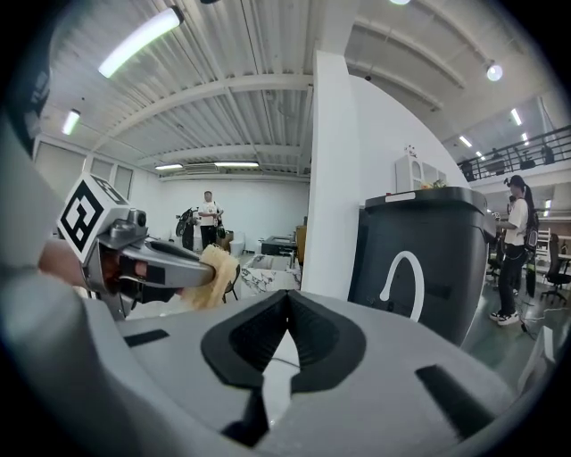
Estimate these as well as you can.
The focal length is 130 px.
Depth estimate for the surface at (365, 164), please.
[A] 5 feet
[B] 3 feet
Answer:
[A]
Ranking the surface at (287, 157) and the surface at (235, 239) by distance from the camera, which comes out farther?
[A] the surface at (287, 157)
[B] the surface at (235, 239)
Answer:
[B]
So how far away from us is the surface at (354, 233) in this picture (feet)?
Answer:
2 feet
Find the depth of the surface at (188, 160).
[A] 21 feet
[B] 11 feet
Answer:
[B]
